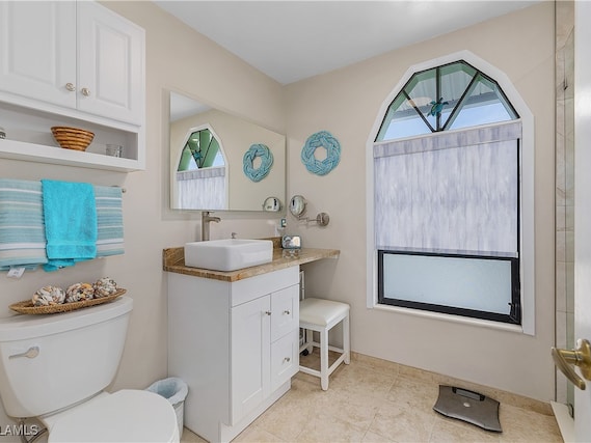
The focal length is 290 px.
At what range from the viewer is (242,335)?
5.23 feet

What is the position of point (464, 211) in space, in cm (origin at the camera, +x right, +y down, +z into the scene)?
(121, -7, 203)

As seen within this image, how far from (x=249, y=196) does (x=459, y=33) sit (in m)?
1.97

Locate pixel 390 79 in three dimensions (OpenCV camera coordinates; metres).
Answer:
(0.76, -1.14, 2.29)

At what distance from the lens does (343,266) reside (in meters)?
2.51

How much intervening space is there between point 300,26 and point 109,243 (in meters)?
1.84

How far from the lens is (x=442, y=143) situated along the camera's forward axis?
6.84 ft

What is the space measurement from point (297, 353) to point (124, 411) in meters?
1.14

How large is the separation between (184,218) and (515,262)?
227 centimetres

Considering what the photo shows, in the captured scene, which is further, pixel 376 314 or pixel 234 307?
pixel 376 314

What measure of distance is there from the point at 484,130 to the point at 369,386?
1994 mm

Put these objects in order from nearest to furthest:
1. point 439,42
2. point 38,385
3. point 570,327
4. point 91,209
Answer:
point 38,385
point 91,209
point 570,327
point 439,42

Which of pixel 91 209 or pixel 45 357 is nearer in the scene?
pixel 45 357

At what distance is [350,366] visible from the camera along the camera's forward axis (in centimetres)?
235

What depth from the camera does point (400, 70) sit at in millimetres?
2246

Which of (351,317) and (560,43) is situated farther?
(351,317)

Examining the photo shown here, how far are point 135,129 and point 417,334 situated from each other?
2337 mm

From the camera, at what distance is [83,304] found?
4.27ft

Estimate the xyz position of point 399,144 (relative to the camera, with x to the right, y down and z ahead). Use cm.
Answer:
(82, -61, 225)

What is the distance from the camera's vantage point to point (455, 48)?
2044 mm

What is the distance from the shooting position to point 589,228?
57 centimetres

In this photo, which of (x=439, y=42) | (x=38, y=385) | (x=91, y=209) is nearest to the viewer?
(x=38, y=385)

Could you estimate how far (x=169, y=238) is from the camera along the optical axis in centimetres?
185
